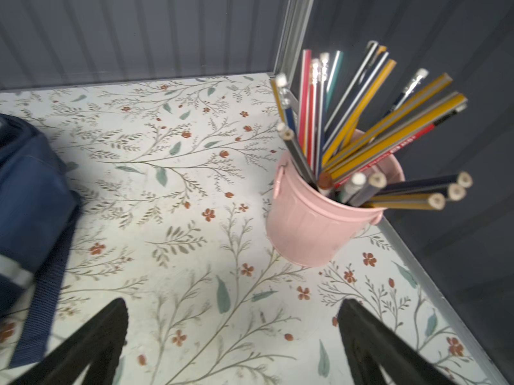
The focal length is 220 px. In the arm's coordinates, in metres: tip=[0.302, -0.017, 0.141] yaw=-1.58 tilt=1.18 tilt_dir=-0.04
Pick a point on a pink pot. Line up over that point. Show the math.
Pink pot: pixel (308, 226)
Spot straight below the gripper: (221, 348)
Offset right in the picture ≈ 0.070 m
Offset up in the picture ≈ 0.075 m
Picture right, in the arm's axes = (cos(yaw), sin(yaw)) = (cos(-1.58), sin(-1.58)) = (-0.009, -1.000)
Picture up, in the arm's axes = (-sin(yaw), cos(yaw)) = (1.000, -0.009)
Move = offset right * picture right + offset up * picture up = 0.070 * (-0.009, -1.000) + 0.075 * (1.000, -0.009) = (0.074, -0.071) m
Target = tip + move = (0.302, -0.017) + (0.074, -0.071) = (0.376, -0.088) m
Distance to move = sqrt(0.074^2 + (-0.071)^2) = 0.103 m
Lined up before the move (within 0.02 m)? 0.103 >= 0.02, so no
